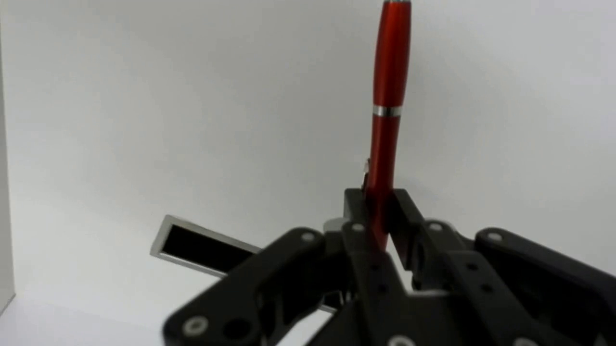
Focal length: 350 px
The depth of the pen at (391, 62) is 13 cm.
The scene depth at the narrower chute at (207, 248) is 35 cm.
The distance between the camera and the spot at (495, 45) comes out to 21 cm.
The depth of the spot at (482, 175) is 27 cm.
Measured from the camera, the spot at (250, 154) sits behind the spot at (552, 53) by 6 cm.
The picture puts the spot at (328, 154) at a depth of 27 cm.
